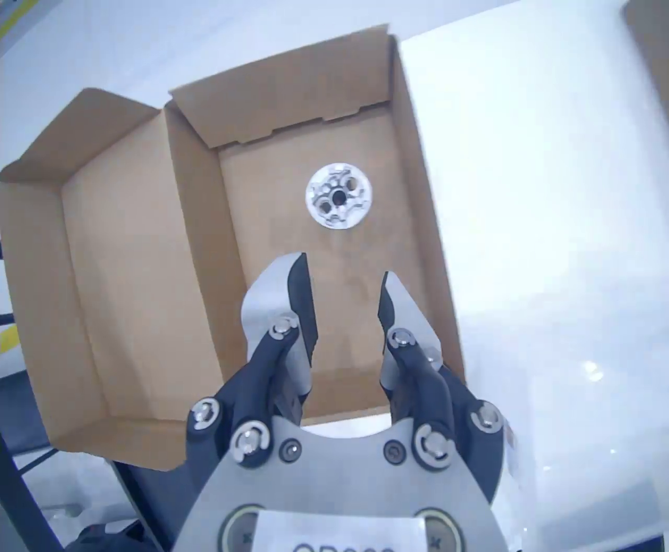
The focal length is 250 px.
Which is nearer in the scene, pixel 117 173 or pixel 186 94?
pixel 186 94

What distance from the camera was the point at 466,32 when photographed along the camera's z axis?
245mm

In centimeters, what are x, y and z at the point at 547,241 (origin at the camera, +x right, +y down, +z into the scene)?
(23.0, -3.8, 25.1)

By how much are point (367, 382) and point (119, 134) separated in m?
0.36

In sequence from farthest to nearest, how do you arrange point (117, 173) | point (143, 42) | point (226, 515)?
1. point (143, 42)
2. point (117, 173)
3. point (226, 515)

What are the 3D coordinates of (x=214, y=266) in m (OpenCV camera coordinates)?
(-0.115, -0.011, 0.253)

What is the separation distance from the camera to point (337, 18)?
10.36 inches

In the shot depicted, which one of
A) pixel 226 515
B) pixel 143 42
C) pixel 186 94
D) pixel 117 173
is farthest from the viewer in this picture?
pixel 143 42

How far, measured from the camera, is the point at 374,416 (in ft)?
0.94

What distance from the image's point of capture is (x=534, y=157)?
0.25 m

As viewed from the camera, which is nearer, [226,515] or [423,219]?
[226,515]

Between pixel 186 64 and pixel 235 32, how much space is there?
73 millimetres

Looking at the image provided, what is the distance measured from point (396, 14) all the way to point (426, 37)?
0.135ft

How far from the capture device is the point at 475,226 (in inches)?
10.22

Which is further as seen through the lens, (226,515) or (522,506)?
(522,506)

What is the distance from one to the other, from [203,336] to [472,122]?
1.140ft

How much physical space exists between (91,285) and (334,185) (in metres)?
0.30

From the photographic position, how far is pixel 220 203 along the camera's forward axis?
275mm

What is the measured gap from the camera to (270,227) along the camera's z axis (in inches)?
11.28

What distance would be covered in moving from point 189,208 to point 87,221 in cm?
15.0

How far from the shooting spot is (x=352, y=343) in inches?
11.25

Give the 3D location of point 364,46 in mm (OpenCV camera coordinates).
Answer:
(30, -192, 198)

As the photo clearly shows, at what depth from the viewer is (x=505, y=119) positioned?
0.25 m
